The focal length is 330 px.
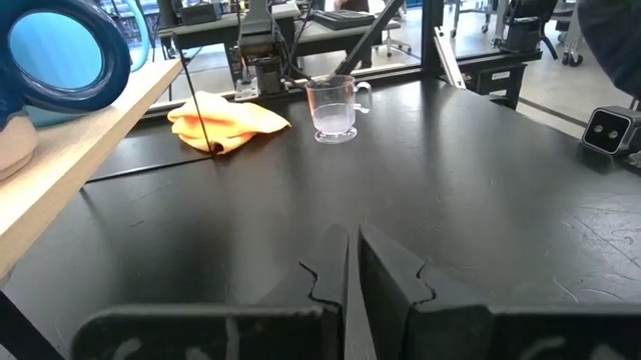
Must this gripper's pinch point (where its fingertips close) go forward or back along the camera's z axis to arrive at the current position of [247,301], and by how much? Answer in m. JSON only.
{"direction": "forward", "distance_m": 0.148}

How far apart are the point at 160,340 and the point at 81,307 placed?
1.033 ft

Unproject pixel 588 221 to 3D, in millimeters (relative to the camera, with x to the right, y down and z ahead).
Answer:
(239, 35, 288)

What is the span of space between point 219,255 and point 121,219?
0.158 meters

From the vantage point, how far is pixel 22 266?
32.5 centimetres

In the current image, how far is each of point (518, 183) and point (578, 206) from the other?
0.058m

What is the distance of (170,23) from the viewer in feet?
3.522

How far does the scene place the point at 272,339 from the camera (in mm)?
34

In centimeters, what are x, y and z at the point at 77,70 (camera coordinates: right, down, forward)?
(-14.4, -6.6, 18.8)

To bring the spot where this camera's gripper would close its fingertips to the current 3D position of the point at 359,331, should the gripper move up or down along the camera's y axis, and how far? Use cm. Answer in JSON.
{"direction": "down", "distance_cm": 8.4}

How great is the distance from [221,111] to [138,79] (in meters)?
0.194

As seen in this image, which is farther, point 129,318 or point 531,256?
point 531,256

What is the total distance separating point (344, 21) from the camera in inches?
44.28

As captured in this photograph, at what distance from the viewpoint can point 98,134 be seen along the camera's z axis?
7.63 inches

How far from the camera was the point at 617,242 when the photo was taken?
26.5cm

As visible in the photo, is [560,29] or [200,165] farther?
[560,29]

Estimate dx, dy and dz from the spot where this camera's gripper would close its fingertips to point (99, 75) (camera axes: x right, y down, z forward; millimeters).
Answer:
(-138, -81, 74)

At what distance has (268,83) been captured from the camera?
693mm

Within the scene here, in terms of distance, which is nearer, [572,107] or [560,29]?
[572,107]

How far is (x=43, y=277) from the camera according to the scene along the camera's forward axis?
30.8 centimetres

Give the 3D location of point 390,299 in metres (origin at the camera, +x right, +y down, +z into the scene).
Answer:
(0.015, 0.026, 0.072)

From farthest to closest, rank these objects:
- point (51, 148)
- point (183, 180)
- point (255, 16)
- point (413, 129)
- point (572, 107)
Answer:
1. point (572, 107)
2. point (255, 16)
3. point (413, 129)
4. point (183, 180)
5. point (51, 148)

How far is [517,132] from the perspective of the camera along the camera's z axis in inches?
17.62

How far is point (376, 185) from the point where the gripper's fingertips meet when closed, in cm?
27.6

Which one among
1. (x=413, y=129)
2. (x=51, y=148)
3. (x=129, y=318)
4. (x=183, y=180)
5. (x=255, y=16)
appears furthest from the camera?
(x=255, y=16)

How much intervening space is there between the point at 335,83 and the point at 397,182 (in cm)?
18.3

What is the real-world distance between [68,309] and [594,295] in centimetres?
41.0
